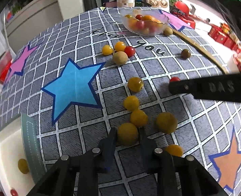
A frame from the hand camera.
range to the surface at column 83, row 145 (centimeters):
12
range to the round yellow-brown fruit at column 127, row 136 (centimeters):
11
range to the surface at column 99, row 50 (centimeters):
20
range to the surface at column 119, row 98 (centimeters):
15
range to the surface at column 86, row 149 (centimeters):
12
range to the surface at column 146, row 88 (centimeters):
15
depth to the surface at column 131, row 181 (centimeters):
10
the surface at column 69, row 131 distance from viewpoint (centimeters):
13
